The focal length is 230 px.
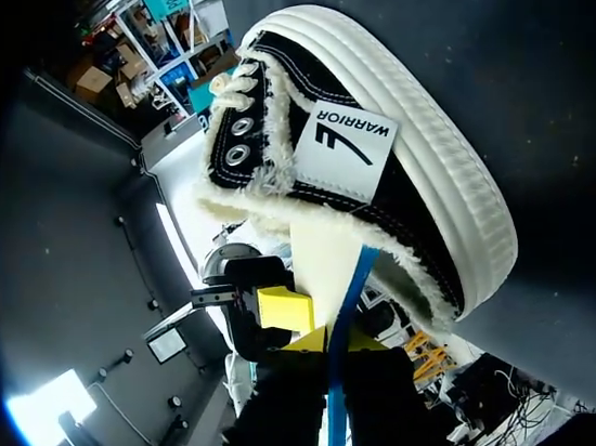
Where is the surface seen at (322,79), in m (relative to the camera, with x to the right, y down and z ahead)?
(0.009, -0.069, 0.094)

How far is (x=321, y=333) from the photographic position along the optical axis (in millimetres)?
97

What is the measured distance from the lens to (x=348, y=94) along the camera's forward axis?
87mm

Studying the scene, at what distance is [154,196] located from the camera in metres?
2.889

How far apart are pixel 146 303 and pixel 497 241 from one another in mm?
3323

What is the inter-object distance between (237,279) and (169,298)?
3.238 meters

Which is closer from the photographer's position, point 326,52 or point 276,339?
point 326,52

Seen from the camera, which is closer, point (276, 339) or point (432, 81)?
point (432, 81)

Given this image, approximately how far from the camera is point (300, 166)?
0.283 feet

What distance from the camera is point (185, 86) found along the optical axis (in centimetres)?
243.4

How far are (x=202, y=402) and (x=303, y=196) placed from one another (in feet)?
10.777

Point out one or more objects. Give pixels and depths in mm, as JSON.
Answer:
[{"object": "shoe", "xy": [403, 170], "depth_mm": 78}]

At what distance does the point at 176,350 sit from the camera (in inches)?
51.26

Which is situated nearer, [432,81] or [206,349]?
[432,81]

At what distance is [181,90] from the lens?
96.69 inches

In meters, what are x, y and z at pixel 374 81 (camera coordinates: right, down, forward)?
(0.031, -0.064, 0.083)

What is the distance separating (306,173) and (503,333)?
157mm

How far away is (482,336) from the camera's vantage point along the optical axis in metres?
0.115
